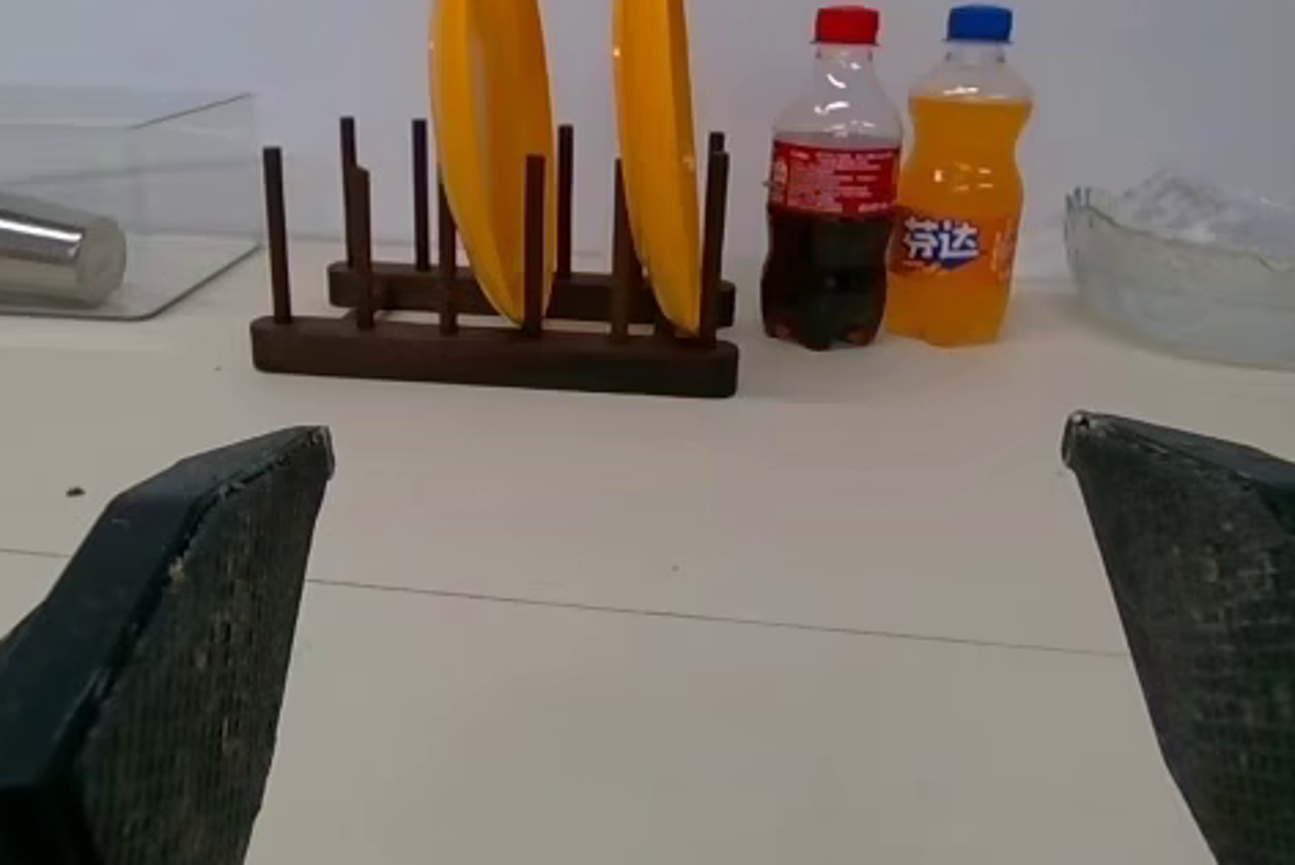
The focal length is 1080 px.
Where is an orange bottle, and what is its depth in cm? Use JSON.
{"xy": [953, 174], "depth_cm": 48.9}
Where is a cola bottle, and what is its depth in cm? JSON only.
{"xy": [824, 179], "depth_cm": 47.7}
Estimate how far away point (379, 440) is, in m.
0.40
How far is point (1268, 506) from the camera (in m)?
0.07
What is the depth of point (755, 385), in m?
0.46
